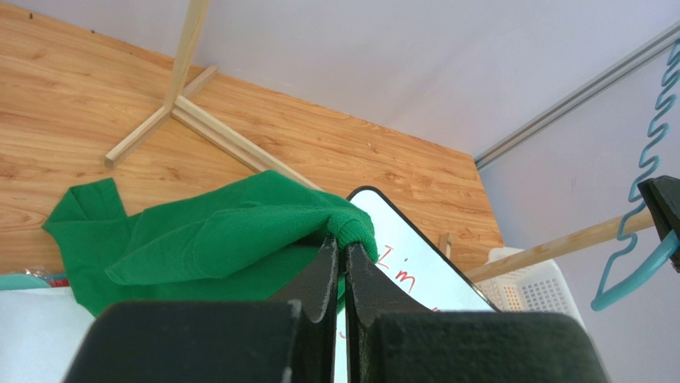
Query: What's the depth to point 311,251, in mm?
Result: Its depth is about 161 mm.
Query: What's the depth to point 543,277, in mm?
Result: Its depth is about 817 mm.
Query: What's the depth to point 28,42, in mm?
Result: Its depth is about 491 mm.
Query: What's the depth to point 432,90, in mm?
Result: Its depth is about 786 mm.
